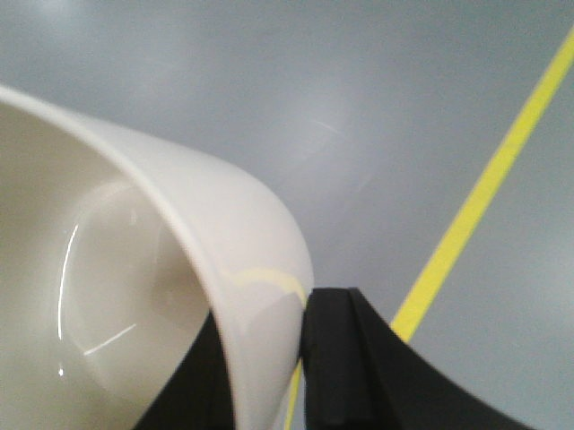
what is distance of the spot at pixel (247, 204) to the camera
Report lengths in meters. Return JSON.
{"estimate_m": 0.116}
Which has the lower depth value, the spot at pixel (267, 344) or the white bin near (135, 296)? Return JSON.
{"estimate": "spot at pixel (267, 344)"}
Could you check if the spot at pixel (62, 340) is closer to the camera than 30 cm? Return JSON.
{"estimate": true}
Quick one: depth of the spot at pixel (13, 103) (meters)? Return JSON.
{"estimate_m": 0.112}
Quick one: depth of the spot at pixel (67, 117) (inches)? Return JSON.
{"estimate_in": 3.7}
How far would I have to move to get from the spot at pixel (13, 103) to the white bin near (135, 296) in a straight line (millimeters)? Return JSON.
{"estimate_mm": 88}
